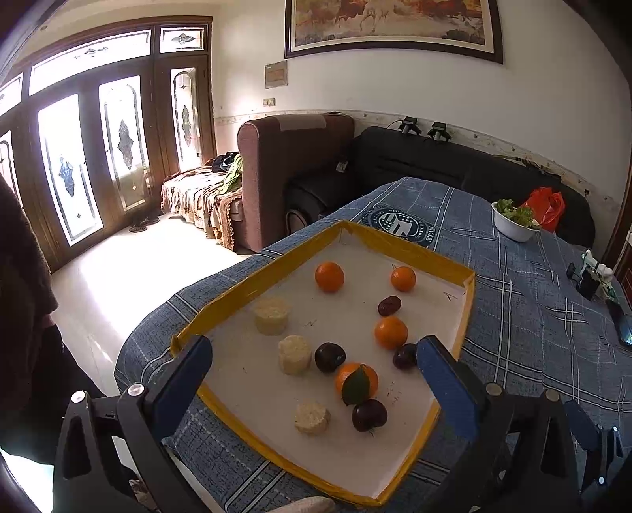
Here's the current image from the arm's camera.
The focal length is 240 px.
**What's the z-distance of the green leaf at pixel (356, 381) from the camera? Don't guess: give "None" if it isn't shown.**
17.3 cm

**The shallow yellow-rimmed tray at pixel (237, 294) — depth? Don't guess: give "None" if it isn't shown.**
26.0 cm

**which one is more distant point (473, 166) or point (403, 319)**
Point (473, 166)

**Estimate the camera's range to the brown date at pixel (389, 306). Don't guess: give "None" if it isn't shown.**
27.4 cm

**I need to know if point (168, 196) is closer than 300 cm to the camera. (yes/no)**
Yes

